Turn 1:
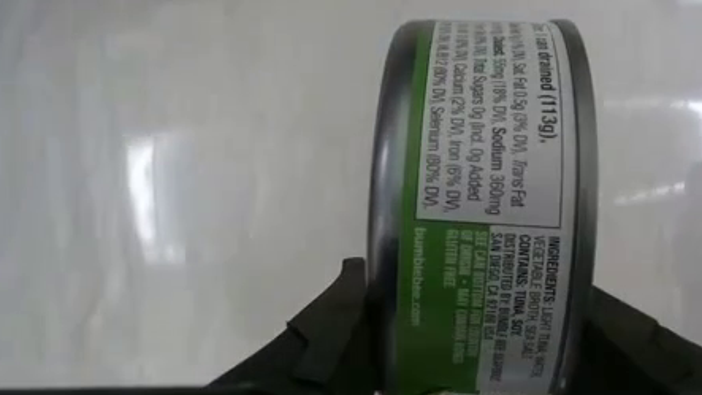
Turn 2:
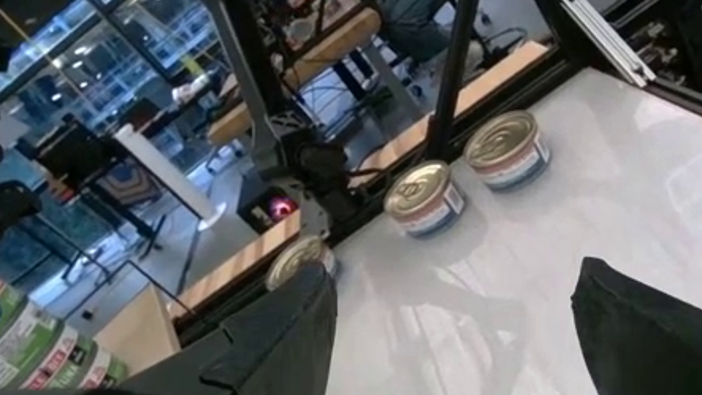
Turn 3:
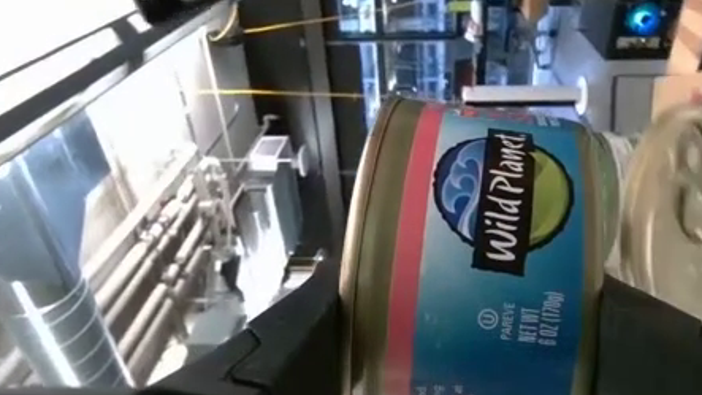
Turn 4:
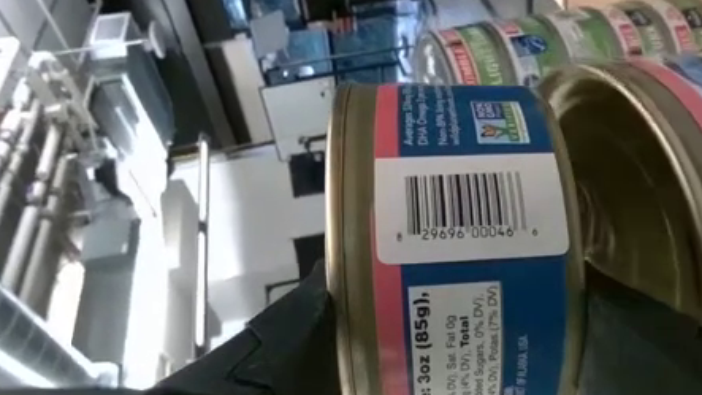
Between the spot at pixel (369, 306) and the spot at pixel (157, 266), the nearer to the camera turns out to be the spot at pixel (369, 306).
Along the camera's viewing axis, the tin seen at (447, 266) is 8.3cm out.
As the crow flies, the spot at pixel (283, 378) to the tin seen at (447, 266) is 3.3cm.
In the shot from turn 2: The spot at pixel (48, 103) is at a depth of 399.1cm.
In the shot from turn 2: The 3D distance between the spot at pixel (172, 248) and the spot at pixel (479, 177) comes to 379.9cm.
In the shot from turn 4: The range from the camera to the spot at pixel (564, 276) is 8.3cm.
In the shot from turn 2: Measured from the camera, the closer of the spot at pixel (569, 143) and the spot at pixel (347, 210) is the spot at pixel (569, 143).
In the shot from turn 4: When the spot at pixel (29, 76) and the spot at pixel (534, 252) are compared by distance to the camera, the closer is the spot at pixel (534, 252).
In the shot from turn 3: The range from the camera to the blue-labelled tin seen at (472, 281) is 8.1cm.
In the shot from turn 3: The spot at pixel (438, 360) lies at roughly 8.2cm from the camera.
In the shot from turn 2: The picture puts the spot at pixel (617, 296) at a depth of 8.2cm.
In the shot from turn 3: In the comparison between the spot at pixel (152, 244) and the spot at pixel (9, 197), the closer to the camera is the spot at pixel (9, 197).
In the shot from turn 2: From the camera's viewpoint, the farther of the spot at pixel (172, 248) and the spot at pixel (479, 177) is the spot at pixel (172, 248).
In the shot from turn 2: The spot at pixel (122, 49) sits 395.2cm from the camera.
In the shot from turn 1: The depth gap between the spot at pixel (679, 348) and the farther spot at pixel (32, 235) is 16.4cm.
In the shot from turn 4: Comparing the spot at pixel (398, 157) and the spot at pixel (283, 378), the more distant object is the spot at pixel (398, 157).
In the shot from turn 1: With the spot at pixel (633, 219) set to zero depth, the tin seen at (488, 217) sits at -20.1cm.
